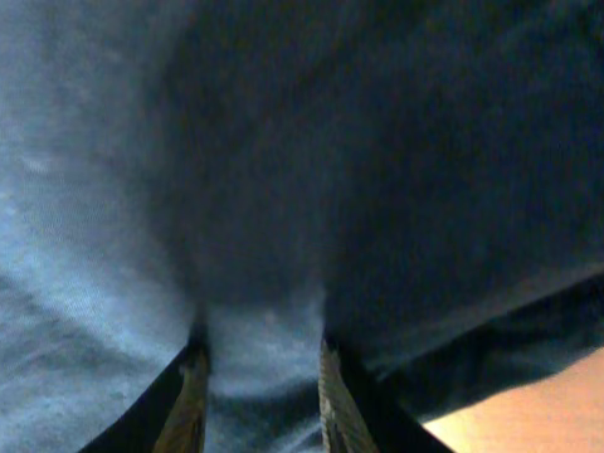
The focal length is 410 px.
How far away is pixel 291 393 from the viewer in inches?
3.95

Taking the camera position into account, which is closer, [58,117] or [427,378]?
[58,117]

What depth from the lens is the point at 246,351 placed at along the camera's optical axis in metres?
0.098

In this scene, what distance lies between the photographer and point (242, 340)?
0.319 feet

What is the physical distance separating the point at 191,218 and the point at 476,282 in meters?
0.065

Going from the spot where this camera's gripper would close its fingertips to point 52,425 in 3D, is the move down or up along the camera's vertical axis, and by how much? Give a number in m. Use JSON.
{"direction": "down", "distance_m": 0.021}

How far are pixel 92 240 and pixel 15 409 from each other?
0.189 ft

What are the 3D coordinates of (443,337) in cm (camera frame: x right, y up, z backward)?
(3.3, -2.6, -9.9)

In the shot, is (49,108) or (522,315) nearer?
(49,108)

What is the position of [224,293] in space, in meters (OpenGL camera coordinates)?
(-0.018, -0.016, -0.094)

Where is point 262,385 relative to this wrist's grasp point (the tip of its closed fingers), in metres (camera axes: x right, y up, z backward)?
(0.000, -0.005, -0.006)

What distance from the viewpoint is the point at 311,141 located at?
0.272ft

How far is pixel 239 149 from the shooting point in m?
0.083

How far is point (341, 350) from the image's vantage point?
8.8cm

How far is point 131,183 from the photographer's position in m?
0.086

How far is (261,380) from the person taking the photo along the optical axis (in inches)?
3.92

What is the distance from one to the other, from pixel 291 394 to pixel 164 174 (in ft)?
0.200

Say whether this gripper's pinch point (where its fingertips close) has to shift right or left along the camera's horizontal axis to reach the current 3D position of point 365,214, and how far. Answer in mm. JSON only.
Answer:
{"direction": "right", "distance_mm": 23}

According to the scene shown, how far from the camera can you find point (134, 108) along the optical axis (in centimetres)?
7.9

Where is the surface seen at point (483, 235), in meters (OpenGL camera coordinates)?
(0.039, -0.002, -0.093)

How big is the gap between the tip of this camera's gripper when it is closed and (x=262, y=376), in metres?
0.005

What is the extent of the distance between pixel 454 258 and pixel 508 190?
1.8cm

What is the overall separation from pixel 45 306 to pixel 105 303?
0.016 meters

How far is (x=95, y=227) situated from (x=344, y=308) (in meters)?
0.060
